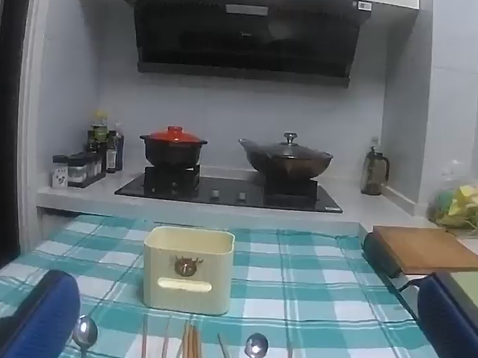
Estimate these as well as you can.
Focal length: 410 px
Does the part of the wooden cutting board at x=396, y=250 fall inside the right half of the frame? yes
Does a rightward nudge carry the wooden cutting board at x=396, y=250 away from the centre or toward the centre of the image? away from the centre
